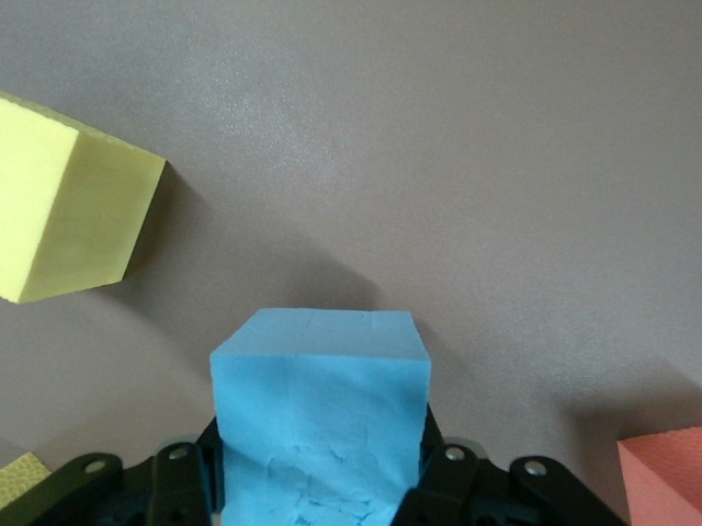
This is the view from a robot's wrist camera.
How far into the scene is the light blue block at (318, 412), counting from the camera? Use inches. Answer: Maybe 4.6 inches.
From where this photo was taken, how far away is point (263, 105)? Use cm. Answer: 18.9 centimeters.
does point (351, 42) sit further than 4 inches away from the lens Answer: Yes.
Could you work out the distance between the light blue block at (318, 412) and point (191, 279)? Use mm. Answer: Around 111 millimeters.
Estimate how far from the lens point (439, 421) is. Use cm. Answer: Roughly 20.2 centimeters from the viewpoint.
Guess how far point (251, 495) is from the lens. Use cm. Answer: Roughly 12.3 centimeters from the viewpoint.
